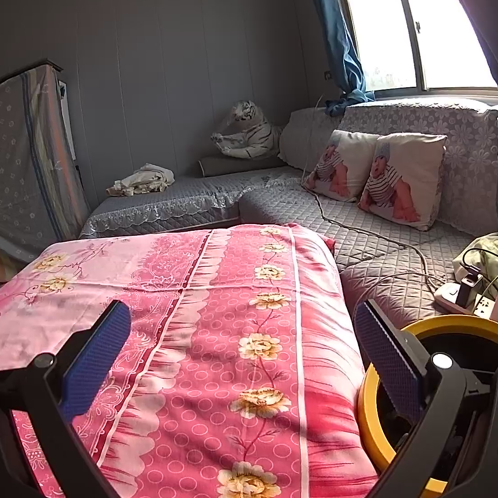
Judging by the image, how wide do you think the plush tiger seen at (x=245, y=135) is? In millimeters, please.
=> 477 mm
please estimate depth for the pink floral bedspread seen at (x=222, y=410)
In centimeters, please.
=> 22 cm
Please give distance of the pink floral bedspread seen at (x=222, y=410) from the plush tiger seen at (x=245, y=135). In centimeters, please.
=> 227 cm
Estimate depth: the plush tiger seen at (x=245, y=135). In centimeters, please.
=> 229 cm
